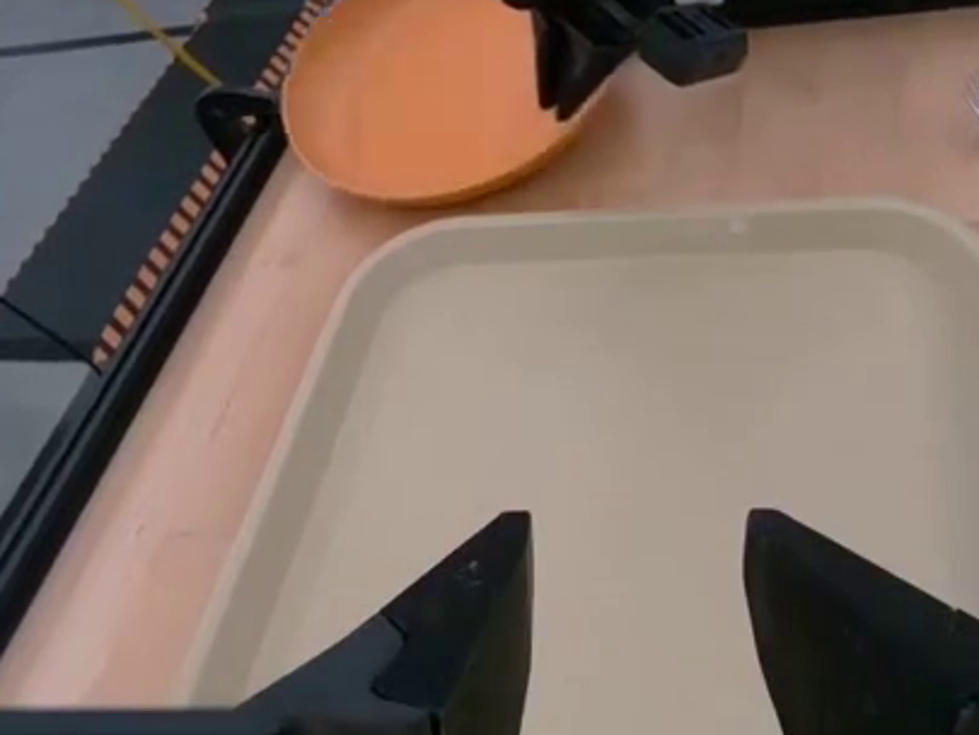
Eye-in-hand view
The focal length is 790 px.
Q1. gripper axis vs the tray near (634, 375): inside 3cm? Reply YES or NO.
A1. NO

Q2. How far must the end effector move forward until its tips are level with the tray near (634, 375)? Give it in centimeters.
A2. Still 30.4cm.

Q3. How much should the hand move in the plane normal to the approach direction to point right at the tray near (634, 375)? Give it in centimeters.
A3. It's 2.4cm to the right and 6.4cm down.

